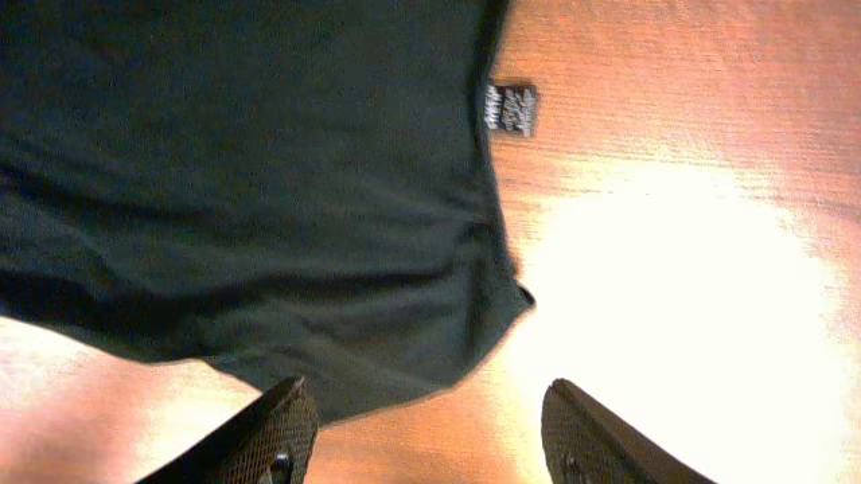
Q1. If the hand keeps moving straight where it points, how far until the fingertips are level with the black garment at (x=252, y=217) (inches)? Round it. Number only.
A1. 5

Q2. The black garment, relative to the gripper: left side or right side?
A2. left

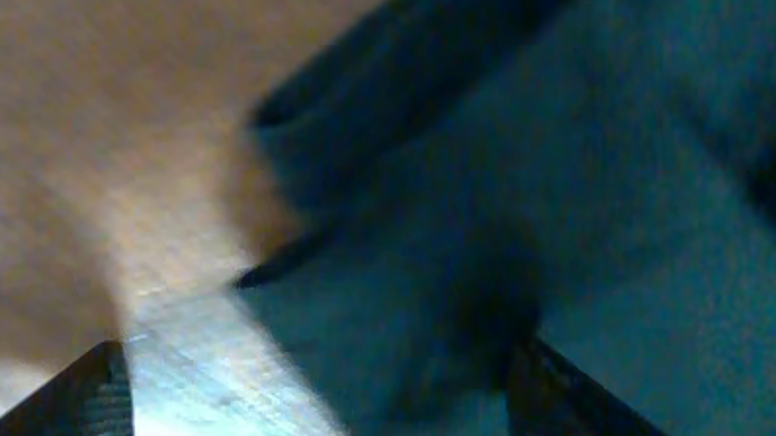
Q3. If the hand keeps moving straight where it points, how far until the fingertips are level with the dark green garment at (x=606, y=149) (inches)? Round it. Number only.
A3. 1

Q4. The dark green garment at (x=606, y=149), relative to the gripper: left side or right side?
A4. right

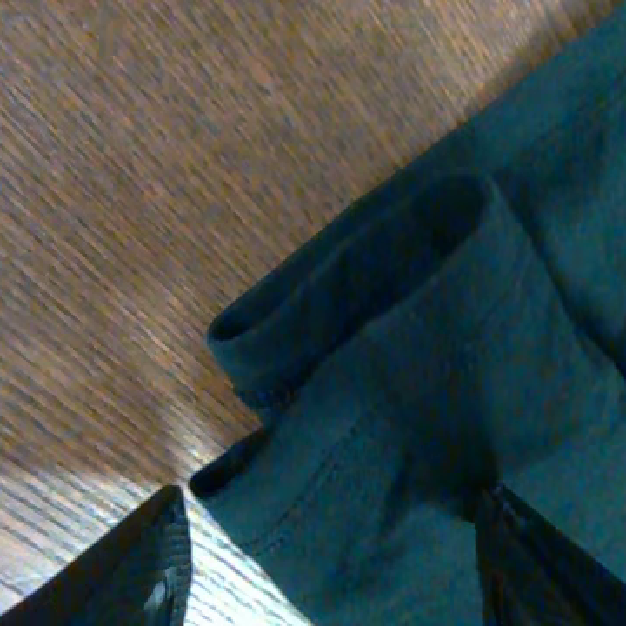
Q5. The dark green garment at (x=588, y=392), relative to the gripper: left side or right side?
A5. right

